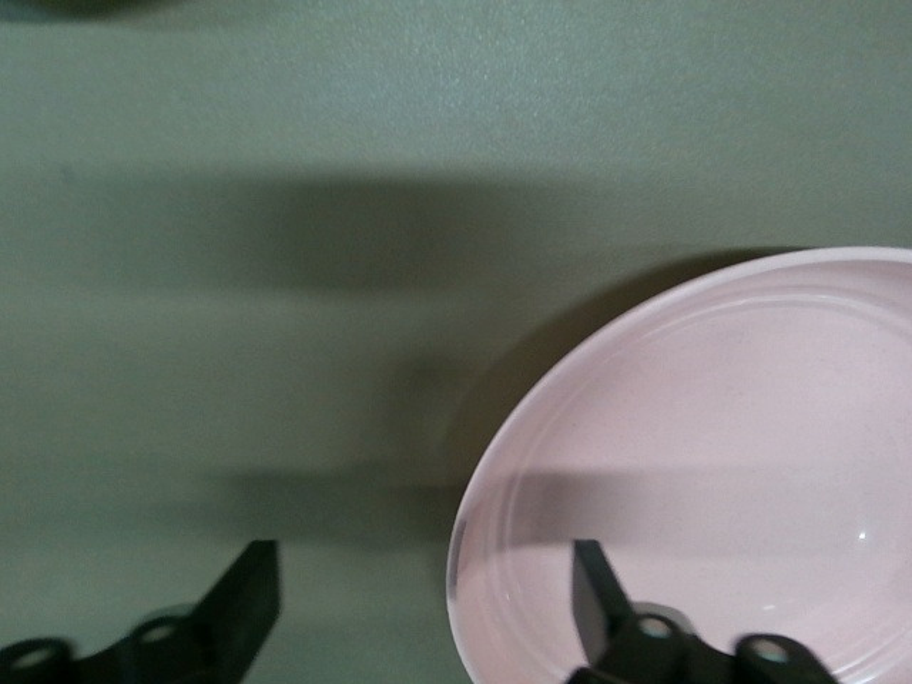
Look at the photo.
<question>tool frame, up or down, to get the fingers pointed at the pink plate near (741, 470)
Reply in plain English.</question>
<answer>Move the gripper up.</answer>
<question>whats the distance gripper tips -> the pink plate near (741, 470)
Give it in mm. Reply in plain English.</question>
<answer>approx 103 millimeters</answer>
